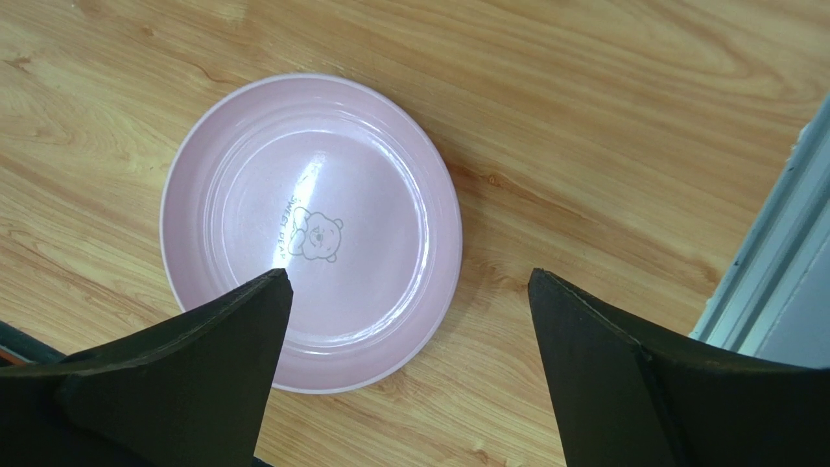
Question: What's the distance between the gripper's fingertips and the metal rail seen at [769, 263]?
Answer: 0.247 m.

